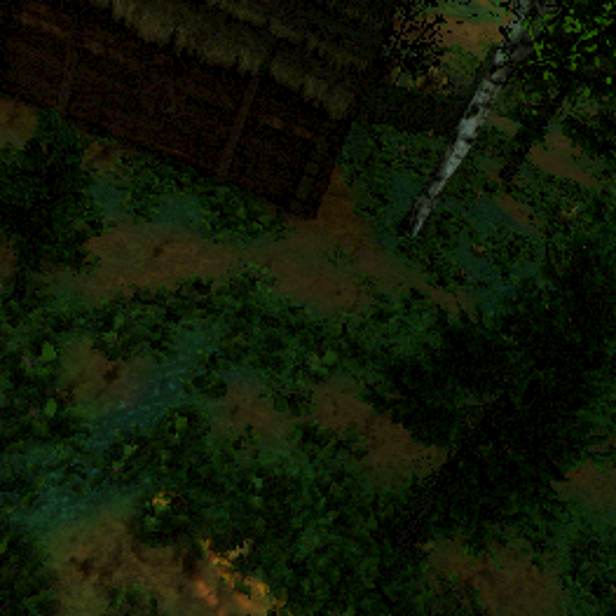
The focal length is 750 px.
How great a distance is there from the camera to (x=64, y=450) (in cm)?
1168

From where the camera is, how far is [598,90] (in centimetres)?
2176

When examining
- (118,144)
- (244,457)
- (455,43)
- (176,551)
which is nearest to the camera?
(176,551)

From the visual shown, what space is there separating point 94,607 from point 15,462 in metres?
2.49

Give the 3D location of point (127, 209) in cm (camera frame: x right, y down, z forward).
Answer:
(-378, -220, 1617)

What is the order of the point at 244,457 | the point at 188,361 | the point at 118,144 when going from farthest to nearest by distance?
the point at 118,144, the point at 188,361, the point at 244,457

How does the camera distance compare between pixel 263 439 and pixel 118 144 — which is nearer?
pixel 263 439

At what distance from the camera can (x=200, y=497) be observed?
38.9 feet

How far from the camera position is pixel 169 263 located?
1540 centimetres

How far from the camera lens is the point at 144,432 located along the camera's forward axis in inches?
486

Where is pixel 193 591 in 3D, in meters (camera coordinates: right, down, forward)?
(-1.46, 3.64, 10.56)

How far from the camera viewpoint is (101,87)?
17.2 meters

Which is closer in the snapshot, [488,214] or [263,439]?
[263,439]

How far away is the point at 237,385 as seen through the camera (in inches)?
539

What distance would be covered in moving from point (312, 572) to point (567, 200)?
1747cm

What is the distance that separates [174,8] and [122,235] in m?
4.95

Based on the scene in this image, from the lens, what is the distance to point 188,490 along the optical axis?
11.8 m

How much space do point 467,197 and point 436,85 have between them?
21.5 feet

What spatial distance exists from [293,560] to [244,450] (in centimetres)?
198

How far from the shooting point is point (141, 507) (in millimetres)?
11443

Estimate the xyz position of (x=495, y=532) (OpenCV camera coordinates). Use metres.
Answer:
(3.26, 3.75, 13.15)

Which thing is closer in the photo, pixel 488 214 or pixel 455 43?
pixel 488 214

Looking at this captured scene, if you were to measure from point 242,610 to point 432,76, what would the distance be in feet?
68.3
